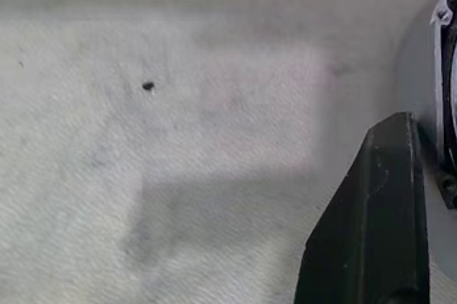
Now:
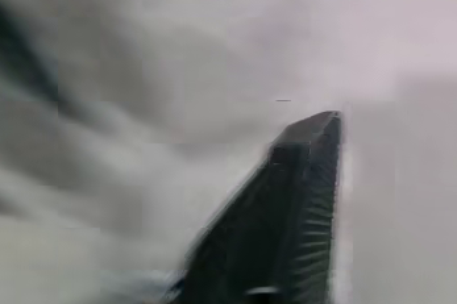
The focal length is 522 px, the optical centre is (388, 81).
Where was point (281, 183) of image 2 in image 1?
on the gripper
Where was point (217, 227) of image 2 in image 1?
on the gripper
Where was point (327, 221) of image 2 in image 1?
on the gripper
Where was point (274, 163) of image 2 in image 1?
on the gripper
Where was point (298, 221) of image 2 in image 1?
on the gripper
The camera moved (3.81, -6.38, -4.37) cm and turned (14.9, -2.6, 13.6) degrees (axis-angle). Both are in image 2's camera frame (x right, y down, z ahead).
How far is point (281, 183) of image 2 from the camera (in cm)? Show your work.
In image 1: it moves with the camera, so can't triangulate
Estimated depth ~ 7.3 cm
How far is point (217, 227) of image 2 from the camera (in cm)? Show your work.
In image 1: it moves with the camera, so can't triangulate
Estimated depth ~ 6.8 cm
